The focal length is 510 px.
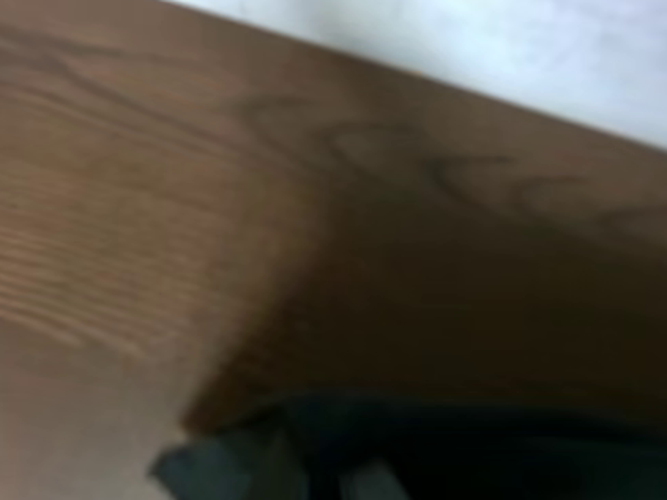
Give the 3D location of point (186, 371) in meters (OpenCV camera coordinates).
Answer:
(-0.126, 0.104, 0.435)

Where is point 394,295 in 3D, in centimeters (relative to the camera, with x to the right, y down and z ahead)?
(5.7, 4.3, 48.3)

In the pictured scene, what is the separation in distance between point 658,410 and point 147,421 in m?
0.476

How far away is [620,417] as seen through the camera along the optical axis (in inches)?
19.22

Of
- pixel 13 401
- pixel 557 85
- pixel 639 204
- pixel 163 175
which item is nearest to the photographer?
pixel 13 401

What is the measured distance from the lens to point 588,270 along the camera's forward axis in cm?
52.5

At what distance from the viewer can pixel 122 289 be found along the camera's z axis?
44.3cm

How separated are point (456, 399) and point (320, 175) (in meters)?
0.246

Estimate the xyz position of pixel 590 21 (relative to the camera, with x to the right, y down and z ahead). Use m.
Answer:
(0.217, -0.193, 0.434)

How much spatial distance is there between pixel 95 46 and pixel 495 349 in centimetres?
48.8

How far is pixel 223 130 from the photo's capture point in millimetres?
499

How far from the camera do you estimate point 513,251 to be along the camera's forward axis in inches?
20.31

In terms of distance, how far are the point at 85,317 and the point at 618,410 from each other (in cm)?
49.7

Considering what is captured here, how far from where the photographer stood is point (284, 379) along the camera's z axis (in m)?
0.446

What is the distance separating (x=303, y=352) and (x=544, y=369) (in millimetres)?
231

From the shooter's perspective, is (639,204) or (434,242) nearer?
(434,242)

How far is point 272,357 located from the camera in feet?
1.472

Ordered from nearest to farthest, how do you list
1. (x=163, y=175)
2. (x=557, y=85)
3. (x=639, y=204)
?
(x=163, y=175), (x=557, y=85), (x=639, y=204)

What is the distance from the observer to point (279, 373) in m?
0.447

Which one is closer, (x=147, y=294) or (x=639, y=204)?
(x=147, y=294)

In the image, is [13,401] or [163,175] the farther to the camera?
[163,175]

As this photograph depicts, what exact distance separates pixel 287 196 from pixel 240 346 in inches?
5.81

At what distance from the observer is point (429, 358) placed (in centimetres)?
47.2
